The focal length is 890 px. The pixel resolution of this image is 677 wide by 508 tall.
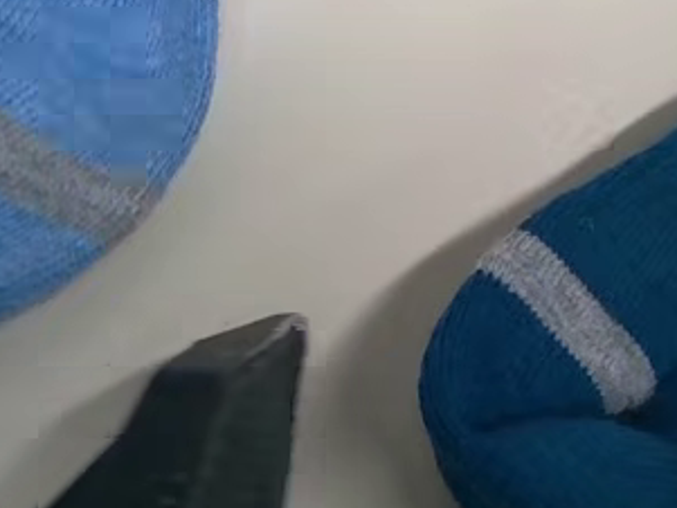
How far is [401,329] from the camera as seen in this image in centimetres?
11.4

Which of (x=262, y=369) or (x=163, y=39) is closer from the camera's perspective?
(x=262, y=369)

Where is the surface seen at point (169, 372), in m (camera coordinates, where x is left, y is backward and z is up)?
(0.015, -0.085, -0.011)

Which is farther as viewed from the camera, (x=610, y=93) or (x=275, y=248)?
(x=610, y=93)

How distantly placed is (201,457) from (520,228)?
0.161 ft

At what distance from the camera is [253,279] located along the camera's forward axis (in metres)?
0.11

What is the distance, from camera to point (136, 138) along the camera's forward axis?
106 millimetres

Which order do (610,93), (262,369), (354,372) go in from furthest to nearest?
(610,93), (354,372), (262,369)

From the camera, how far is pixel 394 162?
0.417ft

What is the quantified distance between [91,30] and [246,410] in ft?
0.18

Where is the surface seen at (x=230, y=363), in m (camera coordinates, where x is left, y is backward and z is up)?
(0.010, -0.086, -0.010)

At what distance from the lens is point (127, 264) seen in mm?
104

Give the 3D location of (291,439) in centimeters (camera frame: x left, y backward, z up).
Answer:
(0.5, -9.8, -2.0)

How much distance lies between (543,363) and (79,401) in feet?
0.16

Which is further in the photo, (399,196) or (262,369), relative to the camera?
(399,196)

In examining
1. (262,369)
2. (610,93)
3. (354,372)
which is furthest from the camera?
(610,93)

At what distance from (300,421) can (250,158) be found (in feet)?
0.12

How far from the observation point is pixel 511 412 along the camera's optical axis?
9.9 centimetres

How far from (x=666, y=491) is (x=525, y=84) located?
0.08m

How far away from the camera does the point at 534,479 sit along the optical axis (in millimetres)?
93

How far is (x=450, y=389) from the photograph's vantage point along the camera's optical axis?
0.326 ft

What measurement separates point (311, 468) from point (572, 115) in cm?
7.9

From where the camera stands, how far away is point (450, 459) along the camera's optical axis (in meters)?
0.10
